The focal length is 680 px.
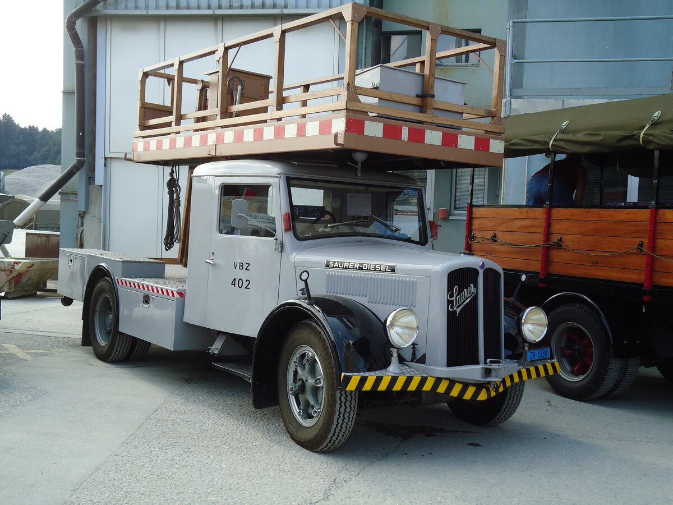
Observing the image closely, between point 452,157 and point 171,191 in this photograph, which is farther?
point 171,191

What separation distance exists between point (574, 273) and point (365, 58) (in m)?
7.85

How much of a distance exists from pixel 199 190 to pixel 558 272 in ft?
11.7

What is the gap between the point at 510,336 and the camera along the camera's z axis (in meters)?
5.08

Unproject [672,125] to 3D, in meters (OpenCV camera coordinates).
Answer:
(2.92, -1.10, 5.95)

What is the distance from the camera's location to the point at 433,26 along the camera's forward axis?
5512 millimetres

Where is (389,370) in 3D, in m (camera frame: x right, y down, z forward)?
(0.34, 0.75, 4.39)

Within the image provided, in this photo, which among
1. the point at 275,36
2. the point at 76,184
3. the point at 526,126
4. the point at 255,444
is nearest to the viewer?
the point at 255,444

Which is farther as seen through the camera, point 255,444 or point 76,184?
point 76,184

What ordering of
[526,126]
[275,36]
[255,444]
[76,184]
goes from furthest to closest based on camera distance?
[76,184] > [526,126] > [275,36] > [255,444]

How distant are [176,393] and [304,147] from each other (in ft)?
8.45

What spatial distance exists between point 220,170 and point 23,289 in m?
7.42

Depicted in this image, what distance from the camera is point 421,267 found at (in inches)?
185

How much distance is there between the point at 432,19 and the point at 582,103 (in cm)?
359

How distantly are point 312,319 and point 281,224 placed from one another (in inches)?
41.7

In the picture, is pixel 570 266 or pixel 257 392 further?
pixel 570 266

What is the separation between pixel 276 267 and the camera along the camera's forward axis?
549 centimetres

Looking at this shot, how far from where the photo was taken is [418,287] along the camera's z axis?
4699mm

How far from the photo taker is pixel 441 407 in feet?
20.0

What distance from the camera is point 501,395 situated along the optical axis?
208 inches

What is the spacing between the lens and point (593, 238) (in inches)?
252

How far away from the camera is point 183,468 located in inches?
169

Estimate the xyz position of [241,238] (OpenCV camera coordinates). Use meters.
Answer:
(-0.81, -0.12, 5.82)
